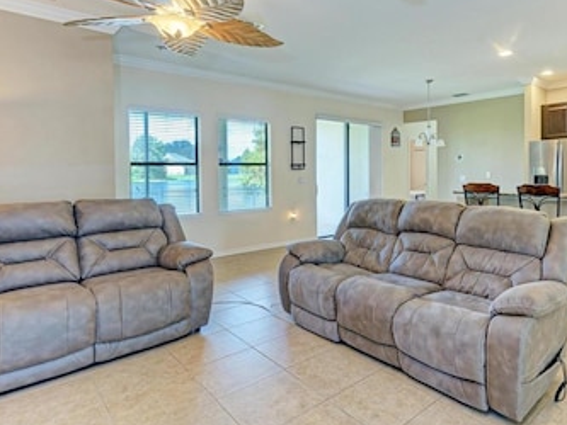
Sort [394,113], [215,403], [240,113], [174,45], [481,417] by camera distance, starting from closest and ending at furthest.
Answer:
[481,417], [215,403], [174,45], [240,113], [394,113]

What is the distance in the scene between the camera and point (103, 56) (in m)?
4.18

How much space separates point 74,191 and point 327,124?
5.31m

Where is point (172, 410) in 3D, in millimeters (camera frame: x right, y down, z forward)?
(-539, 1042, 2494)

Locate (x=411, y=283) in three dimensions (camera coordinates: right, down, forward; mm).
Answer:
(934, 494, 2821)

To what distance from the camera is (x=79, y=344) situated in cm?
297

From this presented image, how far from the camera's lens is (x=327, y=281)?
10.0 ft

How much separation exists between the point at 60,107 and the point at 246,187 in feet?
9.38

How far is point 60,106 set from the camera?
4047 mm

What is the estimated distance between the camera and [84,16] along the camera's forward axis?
12.7ft

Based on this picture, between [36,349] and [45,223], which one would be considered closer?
[36,349]

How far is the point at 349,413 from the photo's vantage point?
2249 millimetres

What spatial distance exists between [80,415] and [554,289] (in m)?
2.62

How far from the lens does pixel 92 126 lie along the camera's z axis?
166 inches

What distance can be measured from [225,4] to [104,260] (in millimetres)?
2174

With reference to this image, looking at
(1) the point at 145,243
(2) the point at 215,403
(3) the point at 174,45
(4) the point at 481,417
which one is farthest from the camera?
(1) the point at 145,243

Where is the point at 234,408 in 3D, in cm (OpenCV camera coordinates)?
(-22, 104, 243)

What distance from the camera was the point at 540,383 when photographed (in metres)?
2.01

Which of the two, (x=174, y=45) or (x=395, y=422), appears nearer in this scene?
(x=395, y=422)

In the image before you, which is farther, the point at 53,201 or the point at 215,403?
the point at 53,201

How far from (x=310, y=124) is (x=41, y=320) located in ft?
16.3

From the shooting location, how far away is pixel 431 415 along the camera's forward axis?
2.14m

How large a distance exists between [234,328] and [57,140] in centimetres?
232
